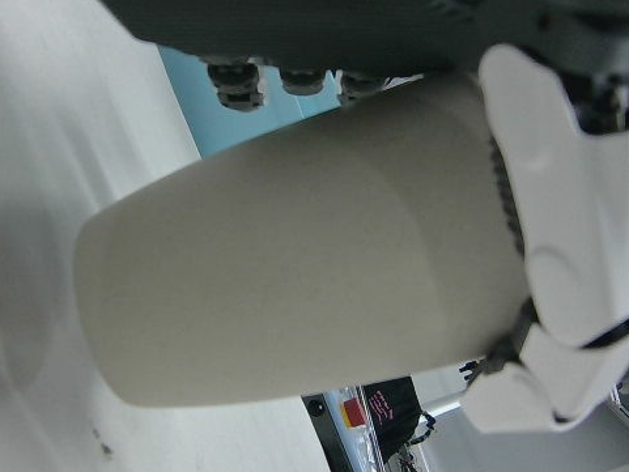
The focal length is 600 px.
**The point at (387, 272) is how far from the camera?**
About 106mm

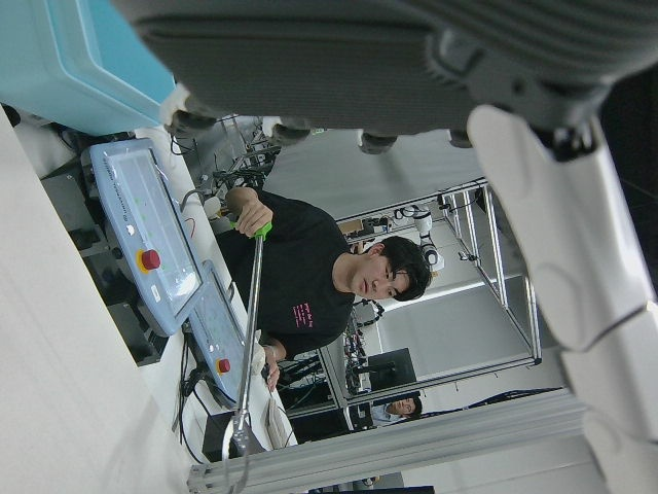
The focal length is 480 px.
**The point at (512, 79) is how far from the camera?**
About 72mm

